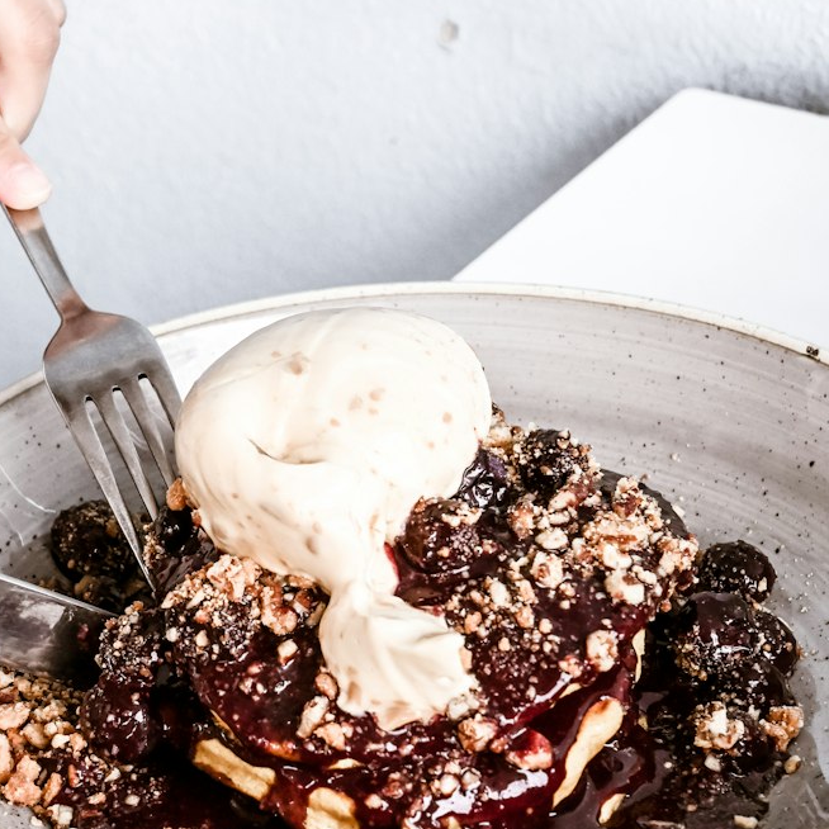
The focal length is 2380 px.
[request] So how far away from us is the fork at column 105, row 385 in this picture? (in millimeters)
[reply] approximately 608 mm
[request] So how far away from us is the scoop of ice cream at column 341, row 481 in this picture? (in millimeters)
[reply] approximately 530 mm
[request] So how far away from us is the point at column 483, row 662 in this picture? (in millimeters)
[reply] approximately 519 mm
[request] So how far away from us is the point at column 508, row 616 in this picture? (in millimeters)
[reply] approximately 527 mm
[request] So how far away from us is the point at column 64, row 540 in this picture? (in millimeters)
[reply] approximately 606 mm
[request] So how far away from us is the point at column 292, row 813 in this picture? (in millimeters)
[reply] approximately 518 mm
